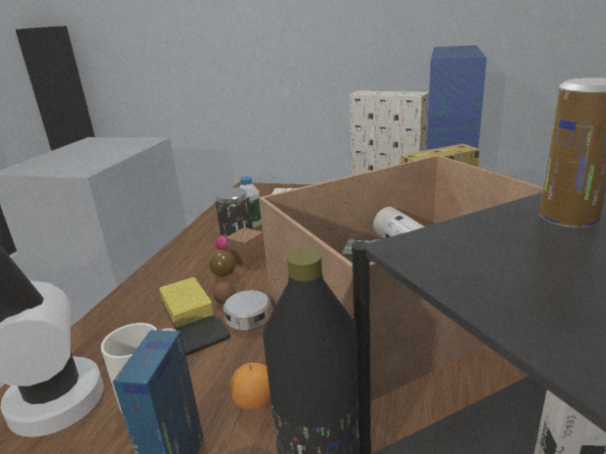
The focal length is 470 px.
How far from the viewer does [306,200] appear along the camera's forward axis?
0.843 m

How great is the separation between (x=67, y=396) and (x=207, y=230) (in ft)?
2.029

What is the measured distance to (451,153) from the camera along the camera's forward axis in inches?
39.66

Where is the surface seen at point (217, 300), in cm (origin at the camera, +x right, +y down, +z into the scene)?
(-16.3, 14.0, 88.9)

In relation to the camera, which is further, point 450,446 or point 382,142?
point 382,142

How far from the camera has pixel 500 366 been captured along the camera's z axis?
27.62 inches

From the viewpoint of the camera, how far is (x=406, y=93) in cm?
113.0

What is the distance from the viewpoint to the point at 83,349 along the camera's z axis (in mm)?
806

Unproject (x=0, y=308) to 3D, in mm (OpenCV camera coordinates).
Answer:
(-374, 101, 579)

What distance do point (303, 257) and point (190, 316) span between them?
0.499 m

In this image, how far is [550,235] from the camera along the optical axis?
1.434 feet

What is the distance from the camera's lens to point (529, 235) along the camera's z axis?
0.440 m

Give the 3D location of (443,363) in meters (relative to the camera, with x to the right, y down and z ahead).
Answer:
(0.213, 0.207, 0.707)

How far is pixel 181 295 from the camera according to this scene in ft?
2.879

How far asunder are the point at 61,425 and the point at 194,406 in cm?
20.8

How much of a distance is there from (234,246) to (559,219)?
0.712 metres

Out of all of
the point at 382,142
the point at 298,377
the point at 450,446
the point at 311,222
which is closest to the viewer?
the point at 298,377

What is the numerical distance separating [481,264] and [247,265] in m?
0.692

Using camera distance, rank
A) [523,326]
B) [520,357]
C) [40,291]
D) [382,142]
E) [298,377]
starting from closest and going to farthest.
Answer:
1. [520,357]
2. [523,326]
3. [298,377]
4. [40,291]
5. [382,142]

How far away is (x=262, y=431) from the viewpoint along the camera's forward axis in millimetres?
621

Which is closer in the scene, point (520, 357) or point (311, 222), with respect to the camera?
point (520, 357)

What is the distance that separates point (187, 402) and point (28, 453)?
0.243 meters

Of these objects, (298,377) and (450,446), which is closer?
(298,377)
